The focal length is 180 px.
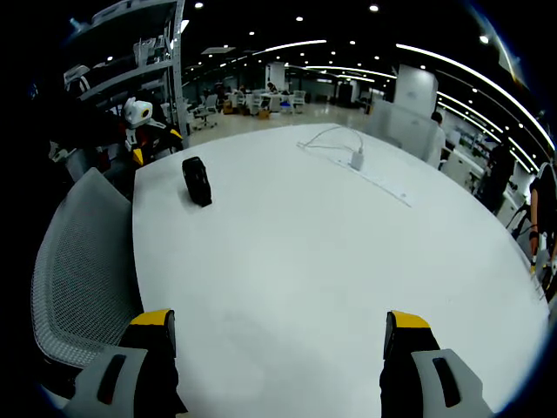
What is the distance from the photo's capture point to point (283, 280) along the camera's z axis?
0.778 ft

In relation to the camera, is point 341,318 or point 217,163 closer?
point 341,318

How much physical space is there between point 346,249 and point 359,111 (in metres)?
5.81

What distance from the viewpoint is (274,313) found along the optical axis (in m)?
0.20

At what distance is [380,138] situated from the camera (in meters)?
0.97

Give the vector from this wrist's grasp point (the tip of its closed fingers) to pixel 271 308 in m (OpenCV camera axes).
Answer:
(-0.014, 0.045, 0.082)

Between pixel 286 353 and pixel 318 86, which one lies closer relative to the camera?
pixel 286 353

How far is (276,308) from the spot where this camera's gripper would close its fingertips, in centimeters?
9.4

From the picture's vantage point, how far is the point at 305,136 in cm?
68.3

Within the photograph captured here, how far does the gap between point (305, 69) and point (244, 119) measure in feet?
9.76

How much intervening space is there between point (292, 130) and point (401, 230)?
63.0 centimetres

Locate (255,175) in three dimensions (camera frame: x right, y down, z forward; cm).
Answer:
(-6.0, -11.2, 43.5)

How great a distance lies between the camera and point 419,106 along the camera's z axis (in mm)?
2816

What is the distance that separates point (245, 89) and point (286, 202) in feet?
18.17

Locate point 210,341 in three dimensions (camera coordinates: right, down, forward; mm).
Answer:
(-81, 139, 170)

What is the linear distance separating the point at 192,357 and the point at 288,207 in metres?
0.29

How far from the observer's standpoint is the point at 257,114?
3.92 metres

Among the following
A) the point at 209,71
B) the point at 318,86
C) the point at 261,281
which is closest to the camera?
the point at 261,281

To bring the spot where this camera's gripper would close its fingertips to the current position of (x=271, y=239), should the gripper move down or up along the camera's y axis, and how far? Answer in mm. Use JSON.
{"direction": "up", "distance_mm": 34}

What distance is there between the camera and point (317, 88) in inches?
181.82

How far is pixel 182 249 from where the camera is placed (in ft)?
0.89

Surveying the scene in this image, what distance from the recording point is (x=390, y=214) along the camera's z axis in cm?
34.6

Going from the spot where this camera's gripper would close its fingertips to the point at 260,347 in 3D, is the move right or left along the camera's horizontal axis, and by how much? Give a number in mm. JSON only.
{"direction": "left", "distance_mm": 26}

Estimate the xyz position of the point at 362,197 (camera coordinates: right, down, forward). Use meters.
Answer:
(0.186, -0.055, 0.385)

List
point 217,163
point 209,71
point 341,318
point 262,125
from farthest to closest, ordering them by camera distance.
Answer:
point 209,71
point 262,125
point 217,163
point 341,318

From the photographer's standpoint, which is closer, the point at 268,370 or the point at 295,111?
the point at 268,370

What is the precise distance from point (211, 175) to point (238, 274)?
29.6 centimetres
